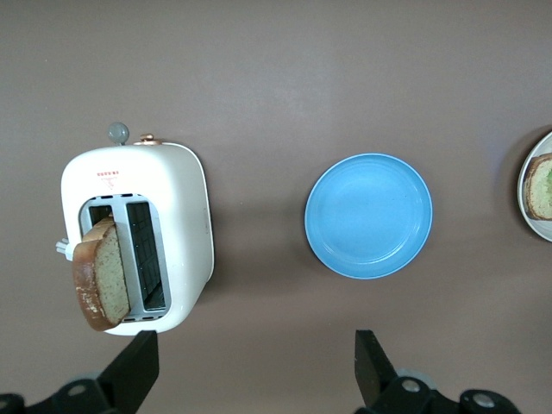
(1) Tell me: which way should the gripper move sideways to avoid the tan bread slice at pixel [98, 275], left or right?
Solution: right
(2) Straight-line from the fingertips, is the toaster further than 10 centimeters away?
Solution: yes
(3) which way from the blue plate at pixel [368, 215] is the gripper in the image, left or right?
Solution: left
